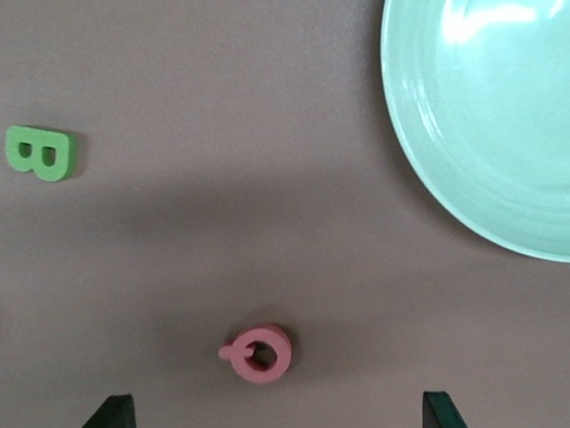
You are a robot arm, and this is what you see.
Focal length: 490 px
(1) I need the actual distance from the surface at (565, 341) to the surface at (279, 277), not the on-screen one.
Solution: ~16.2cm
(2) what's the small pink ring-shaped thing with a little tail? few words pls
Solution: a toy letter Q
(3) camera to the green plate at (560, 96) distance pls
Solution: ~22.7cm
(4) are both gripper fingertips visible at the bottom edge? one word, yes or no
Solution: yes
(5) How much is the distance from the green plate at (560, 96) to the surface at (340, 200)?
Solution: ~11.7cm
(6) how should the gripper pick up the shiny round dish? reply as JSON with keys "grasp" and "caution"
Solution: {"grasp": "pinch the rim with one finger inside and one outside", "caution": "glossy surface may be slippery, so grip firmly and lift slowly"}
